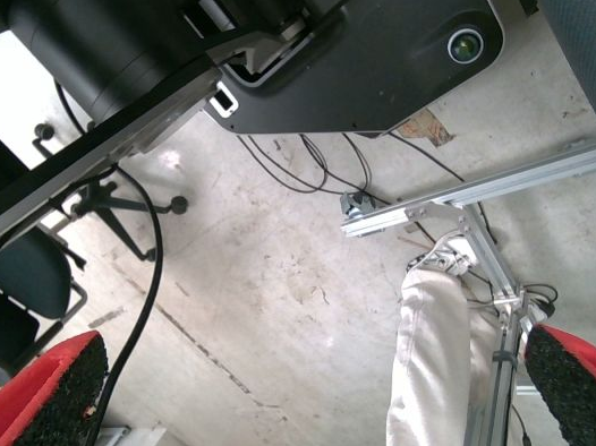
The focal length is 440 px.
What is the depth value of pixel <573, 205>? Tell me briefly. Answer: The camera is 110.7 cm from pixel <573, 205>.
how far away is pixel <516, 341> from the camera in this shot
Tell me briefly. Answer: Close to 106.6 cm.
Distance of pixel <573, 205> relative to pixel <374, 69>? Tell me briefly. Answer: I'd say 67.1 cm.
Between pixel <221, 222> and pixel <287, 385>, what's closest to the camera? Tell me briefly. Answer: That would be pixel <221, 222>.
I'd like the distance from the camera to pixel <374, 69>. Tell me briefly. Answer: Looks like 79.6 cm.
